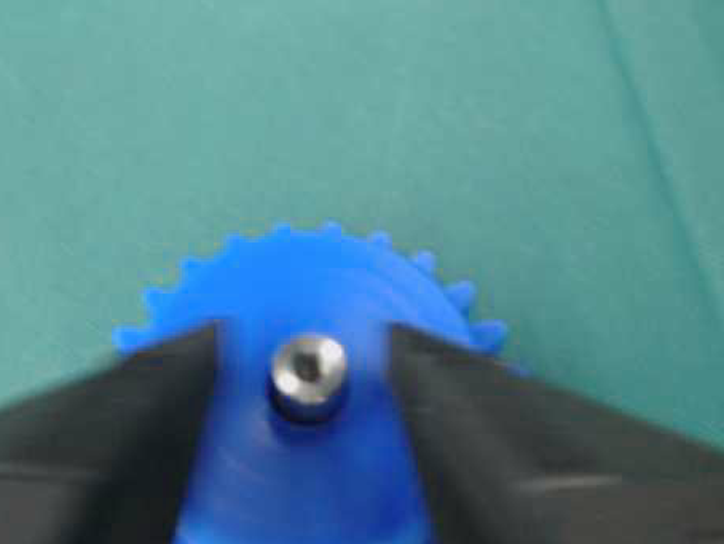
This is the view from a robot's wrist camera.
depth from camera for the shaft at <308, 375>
6.2 inches.
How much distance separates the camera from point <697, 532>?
3.4 inches.
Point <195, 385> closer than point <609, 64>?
Yes.
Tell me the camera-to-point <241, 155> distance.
9.5 inches.
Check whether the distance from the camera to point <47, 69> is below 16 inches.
Yes.
